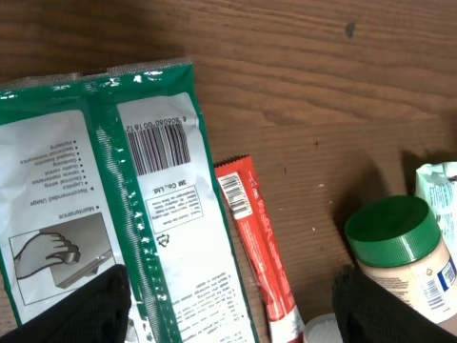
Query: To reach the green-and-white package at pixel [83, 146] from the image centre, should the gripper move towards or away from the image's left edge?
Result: towards
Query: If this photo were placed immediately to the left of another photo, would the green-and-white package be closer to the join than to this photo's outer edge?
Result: no
